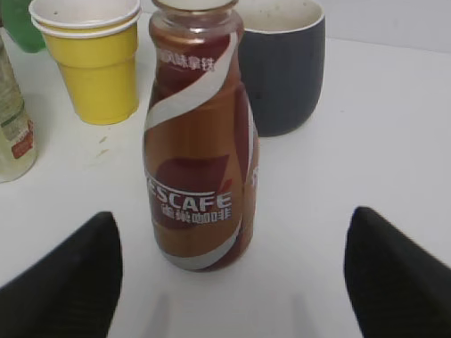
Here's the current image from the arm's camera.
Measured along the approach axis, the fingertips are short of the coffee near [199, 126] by 6.1 centimetres.
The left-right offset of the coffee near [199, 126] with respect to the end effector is 1.4 centimetres left.
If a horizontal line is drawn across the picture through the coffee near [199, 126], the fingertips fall below it.
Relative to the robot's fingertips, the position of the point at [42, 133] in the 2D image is higher.
